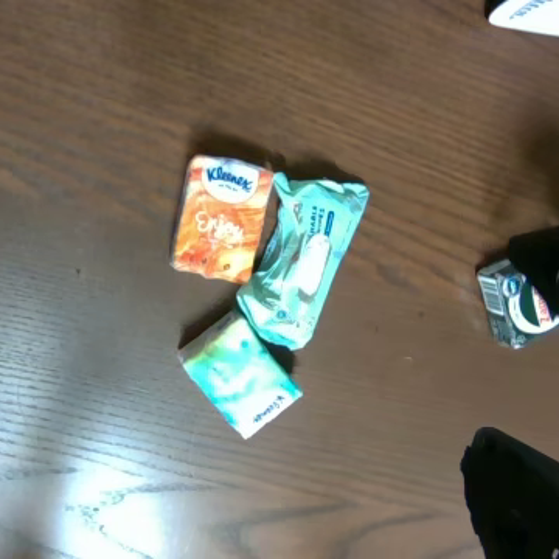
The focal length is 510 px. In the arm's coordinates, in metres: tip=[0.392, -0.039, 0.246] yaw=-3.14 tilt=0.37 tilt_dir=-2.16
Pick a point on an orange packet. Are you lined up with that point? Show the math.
Orange packet: at (227, 185)
Where the gripper would land: (134, 273)
Gap right in the image: about 0.054 m
Gap up in the image: about 0.058 m
Image right, in the arm's axes = (cos(yaw), sin(yaw)) = (cos(-3.14), sin(-3.14)) = (-1.000, -0.002)
Image up, in the arm's axes = (-sin(yaw), cos(yaw)) = (0.002, -1.000)
Move = gap right * image right + gap up * image up = 0.054 * (-1.000, -0.002) + 0.058 * (0.002, -1.000) = (-0.054, -0.058) m
New position = tip + move = (0.392, -0.039) + (-0.054, -0.058) = (0.338, -0.097) m
Distance to move = sqrt((-0.054)^2 + (-0.058)^2) = 0.079 m
Lined up (within 0.02 m)? 0.079 >= 0.02, so no
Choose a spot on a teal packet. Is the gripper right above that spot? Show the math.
Teal packet: at (323, 204)
Where the gripper would land: (134, 273)
Gap right in the image: about 0.117 m
Gap up in the image: about 0.048 m
Image right, in the arm's axes = (cos(yaw), sin(yaw)) = (cos(-3.14), sin(-3.14)) = (-1.000, -0.002)
Image up, in the arm's axes = (-sin(yaw), cos(yaw)) = (0.002, -1.000)
Move = gap right * image right + gap up * image up = 0.117 * (-1.000, -0.002) + 0.048 * (0.002, -1.000) = (-0.117, -0.048) m
New position = tip + move = (0.392, -0.039) + (-0.117, -0.048) = (0.275, -0.087) m
Distance to move = sqrt((-0.117)^2 + (-0.048)^2) = 0.126 m
Lined up (within 0.02 m)? 0.126 >= 0.02, so no
